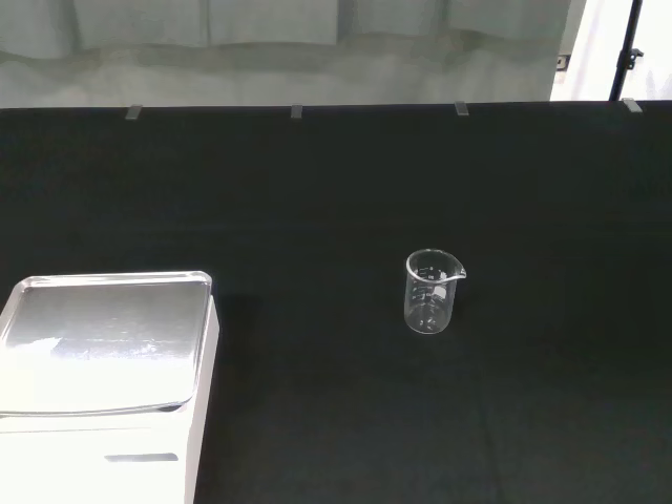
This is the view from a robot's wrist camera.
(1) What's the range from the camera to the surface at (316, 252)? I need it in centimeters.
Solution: 76.8 cm
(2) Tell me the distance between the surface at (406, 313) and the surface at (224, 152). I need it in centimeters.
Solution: 41.5 cm
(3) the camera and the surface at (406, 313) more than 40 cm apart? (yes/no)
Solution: Yes
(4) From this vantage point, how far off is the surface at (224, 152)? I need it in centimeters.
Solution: 93.9 cm
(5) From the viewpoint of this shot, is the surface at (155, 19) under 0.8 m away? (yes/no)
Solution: No
